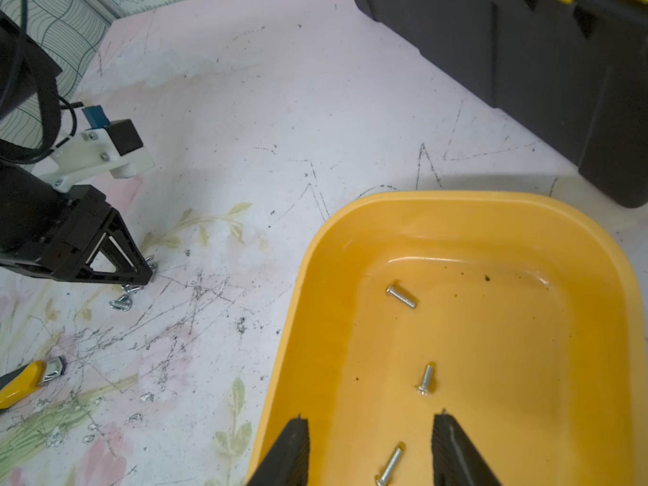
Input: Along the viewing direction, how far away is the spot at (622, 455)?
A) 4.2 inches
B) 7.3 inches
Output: A
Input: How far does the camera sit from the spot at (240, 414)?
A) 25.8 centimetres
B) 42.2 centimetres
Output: A
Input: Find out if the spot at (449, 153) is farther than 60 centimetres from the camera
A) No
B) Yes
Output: A
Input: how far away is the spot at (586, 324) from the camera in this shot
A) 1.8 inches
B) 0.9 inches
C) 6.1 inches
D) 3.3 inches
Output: C
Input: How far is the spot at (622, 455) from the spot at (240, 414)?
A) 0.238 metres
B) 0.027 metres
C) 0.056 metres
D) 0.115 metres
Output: A
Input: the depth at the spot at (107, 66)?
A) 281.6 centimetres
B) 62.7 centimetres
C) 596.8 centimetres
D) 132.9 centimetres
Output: B
